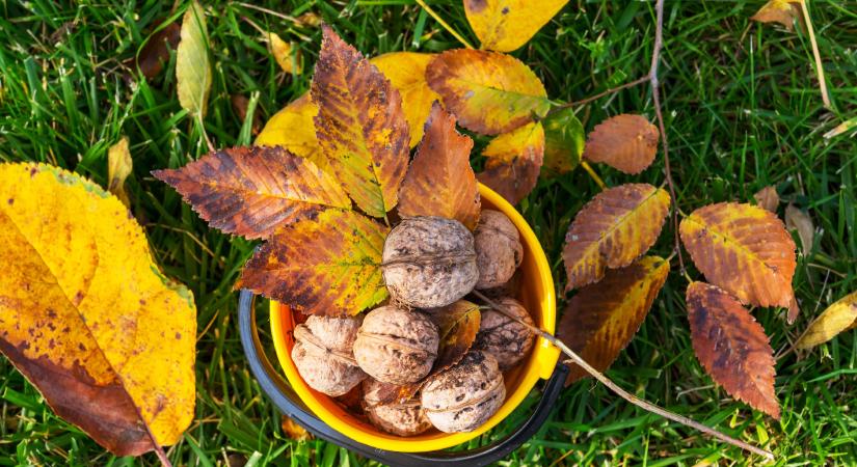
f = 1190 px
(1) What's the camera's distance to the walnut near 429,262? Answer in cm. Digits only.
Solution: 46.6
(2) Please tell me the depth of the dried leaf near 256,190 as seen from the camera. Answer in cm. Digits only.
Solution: 48.9
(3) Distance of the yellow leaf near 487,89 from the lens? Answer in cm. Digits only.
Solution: 54.9
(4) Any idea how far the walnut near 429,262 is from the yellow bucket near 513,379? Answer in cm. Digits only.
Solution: 9.0
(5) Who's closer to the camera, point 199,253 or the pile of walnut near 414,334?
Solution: pile of walnut near 414,334
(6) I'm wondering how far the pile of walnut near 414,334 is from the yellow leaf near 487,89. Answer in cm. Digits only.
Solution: 13.4
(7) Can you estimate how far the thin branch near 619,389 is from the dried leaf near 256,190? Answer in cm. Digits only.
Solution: 16.7
